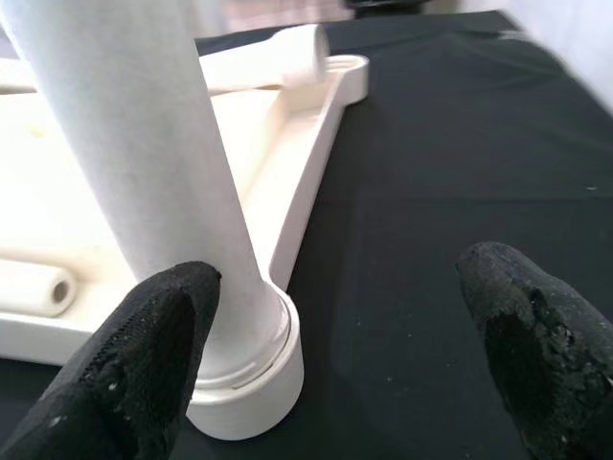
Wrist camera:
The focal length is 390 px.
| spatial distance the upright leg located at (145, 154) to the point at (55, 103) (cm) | 2 |
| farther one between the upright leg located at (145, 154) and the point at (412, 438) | point at (412, 438) |
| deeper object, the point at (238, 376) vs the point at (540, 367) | point at (238, 376) |
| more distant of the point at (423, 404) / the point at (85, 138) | point at (423, 404) |
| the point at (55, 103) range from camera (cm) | 8 |
